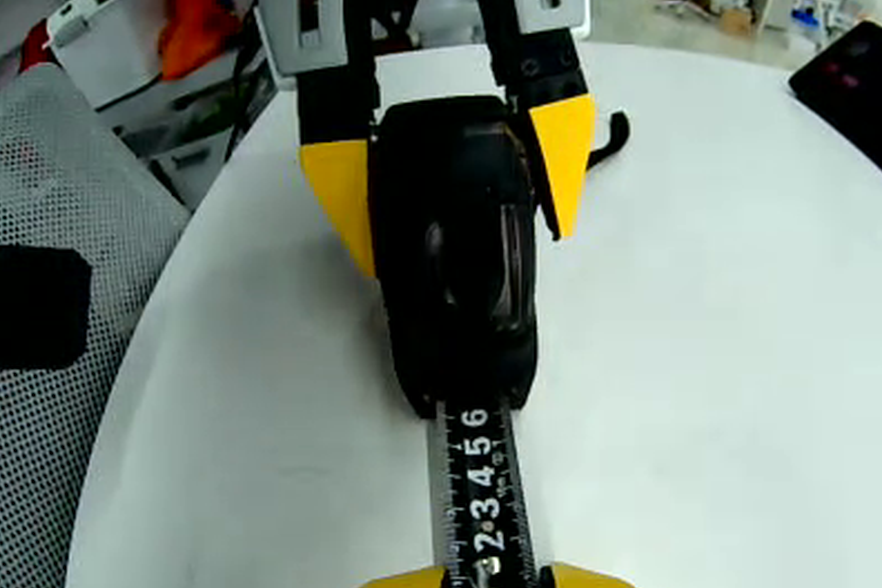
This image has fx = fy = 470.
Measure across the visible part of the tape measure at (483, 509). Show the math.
Actual span ≈ 2.4 cm
Opposite edges: (438, 517), (524, 503)
Span in pixels = sqrt((524 - 438)^2 + (517 - 503)^2) = 87 px
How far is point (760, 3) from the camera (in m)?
2.557
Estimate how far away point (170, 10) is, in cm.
75.0
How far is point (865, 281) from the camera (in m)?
0.203
